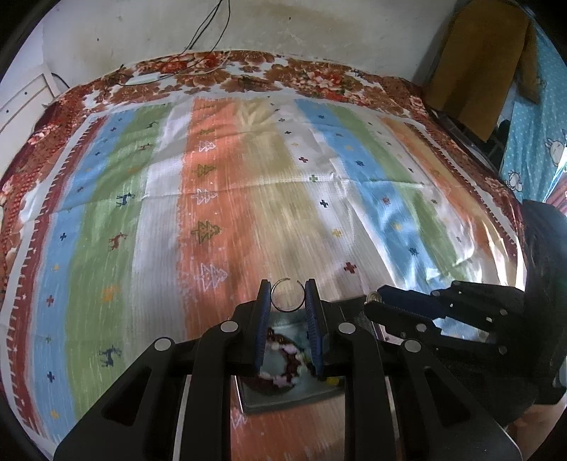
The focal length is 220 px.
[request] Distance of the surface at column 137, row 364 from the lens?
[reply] The surface at column 137, row 364 sits about 5.2 cm away.
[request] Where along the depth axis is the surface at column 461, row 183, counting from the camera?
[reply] Close to 56.2 cm.
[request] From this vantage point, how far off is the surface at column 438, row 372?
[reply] The camera is 4.9 cm from the surface at column 438, row 372.
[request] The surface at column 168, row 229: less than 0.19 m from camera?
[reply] no
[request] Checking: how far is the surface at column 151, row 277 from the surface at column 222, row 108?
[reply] Roughly 46.3 cm in a straight line.
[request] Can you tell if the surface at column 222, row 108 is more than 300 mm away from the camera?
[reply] yes
